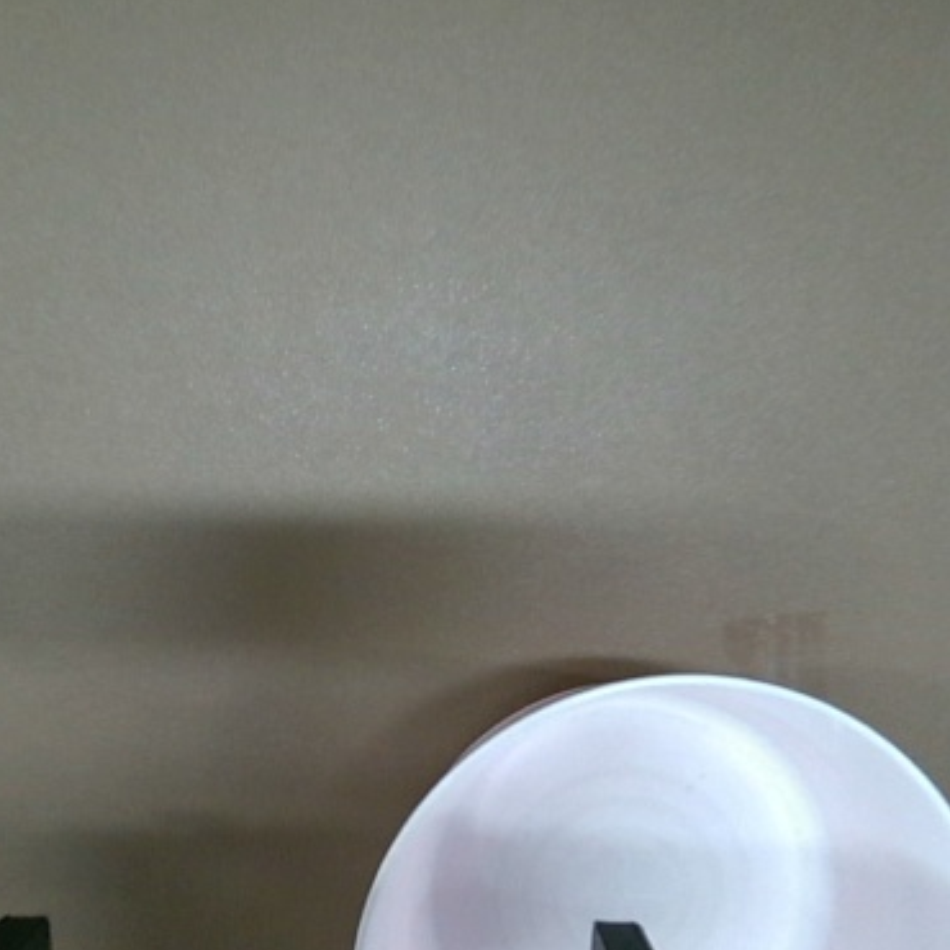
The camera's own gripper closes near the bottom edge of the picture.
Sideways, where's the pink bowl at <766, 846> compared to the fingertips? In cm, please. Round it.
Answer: right: 9
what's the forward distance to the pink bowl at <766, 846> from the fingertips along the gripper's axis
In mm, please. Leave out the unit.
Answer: 54
